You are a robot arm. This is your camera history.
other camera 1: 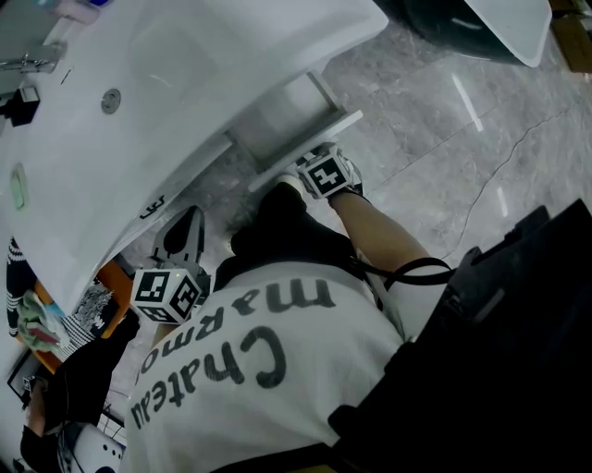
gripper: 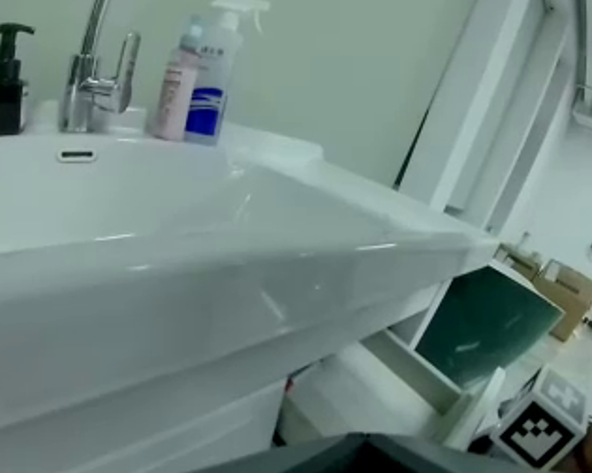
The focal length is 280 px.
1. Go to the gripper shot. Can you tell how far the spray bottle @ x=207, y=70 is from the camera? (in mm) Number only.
434
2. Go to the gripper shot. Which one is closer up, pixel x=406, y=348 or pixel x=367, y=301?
pixel x=367, y=301
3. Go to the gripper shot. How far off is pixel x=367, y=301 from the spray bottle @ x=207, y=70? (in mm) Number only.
440
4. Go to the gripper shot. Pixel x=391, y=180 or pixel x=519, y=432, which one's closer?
pixel x=519, y=432
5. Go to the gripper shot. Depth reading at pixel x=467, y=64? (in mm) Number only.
1125
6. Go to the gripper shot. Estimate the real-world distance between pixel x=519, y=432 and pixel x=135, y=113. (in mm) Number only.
663
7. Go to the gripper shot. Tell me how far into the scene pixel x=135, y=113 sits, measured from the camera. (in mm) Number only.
462
